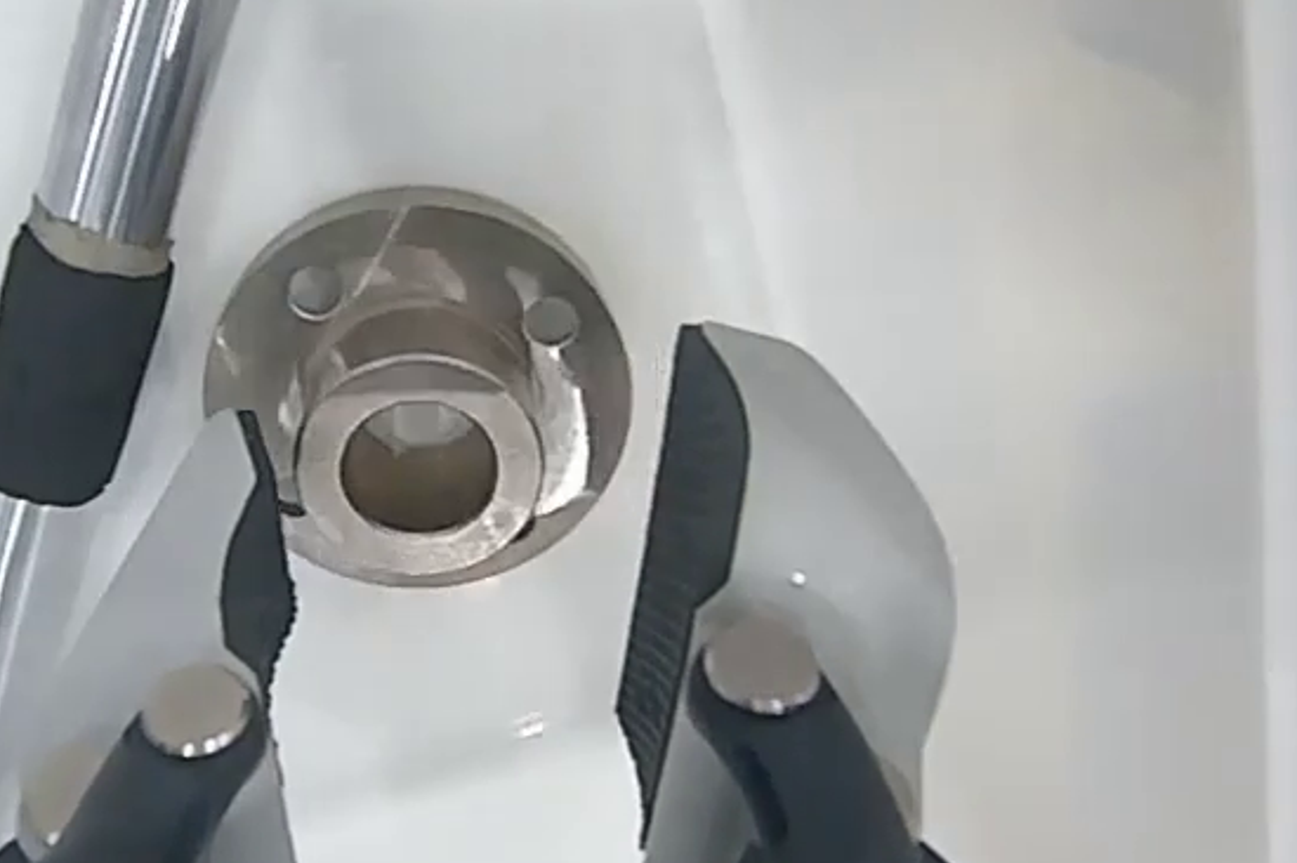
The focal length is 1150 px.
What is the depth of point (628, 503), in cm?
17.3
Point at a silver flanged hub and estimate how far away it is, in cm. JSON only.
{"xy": [420, 357], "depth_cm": 12.6}
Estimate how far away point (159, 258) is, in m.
0.143
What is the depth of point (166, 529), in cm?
11.0
